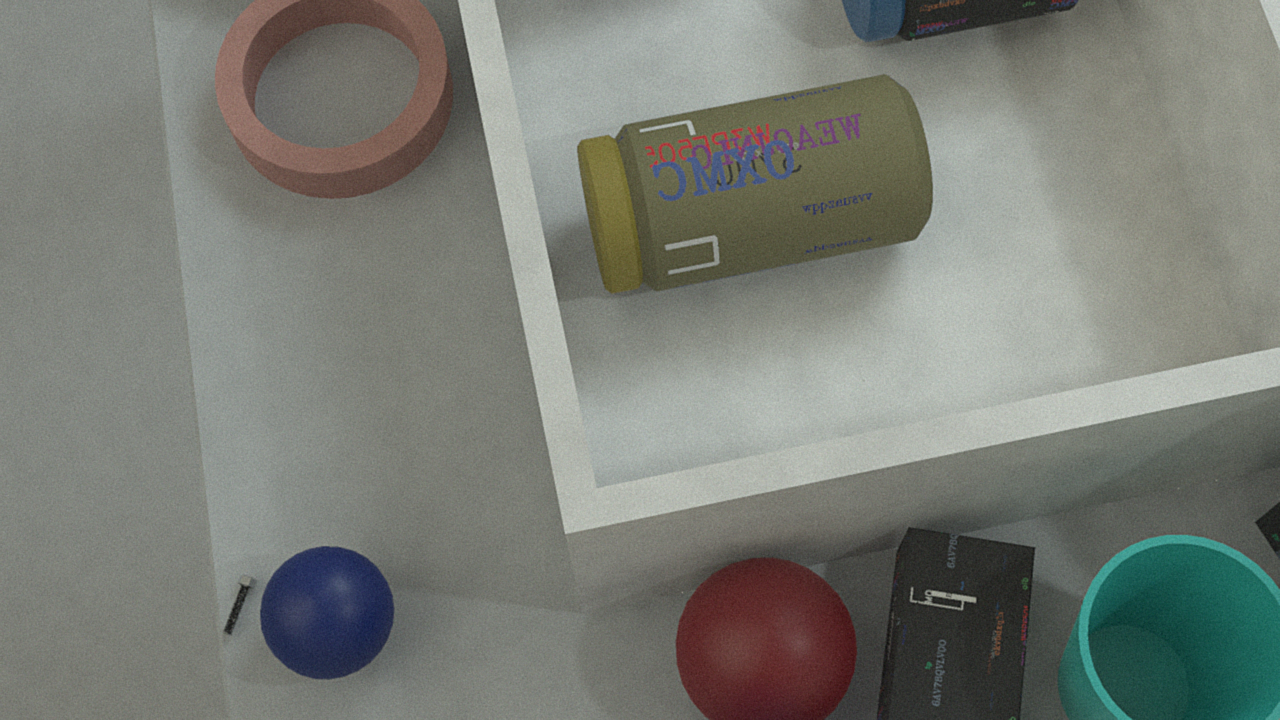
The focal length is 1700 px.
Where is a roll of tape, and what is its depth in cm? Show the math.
Location: (348, 161)
Edges: (217, 99), (452, 99)
Size in pixels = 452 − 217 = 235 px
Real size ≈ 9.9 cm
Distance from the camera = focal length × real size / size in pixels = 1700 × 9.9 / 235 = 71.6 cm
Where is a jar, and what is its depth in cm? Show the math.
Location: (757, 185)
Edges: (588, 218), (928, 150)
Size in pixels = √((928 − 588)² + (218 − 150)²) = 347 px
Real size ≈ 13.5 cm
Distance from the camera = focal length × real size / size in pixels = 1700 × 13.5 / 347 = 66.1 cm
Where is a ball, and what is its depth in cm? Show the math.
Location: (765, 643)
Edges: (676, 638), (855, 638)
Size in pixels = 855 − 676 = 179 px
Real size ≈ 6.4 cm
Distance from the camera = focal length × real size / size in pixels = 1700 × 6.4 / 179 = 60.8 cm
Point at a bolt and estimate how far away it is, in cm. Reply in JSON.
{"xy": [239, 601], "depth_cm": 66.5}
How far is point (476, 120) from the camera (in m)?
0.745
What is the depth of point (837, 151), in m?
0.658
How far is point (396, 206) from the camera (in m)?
0.730
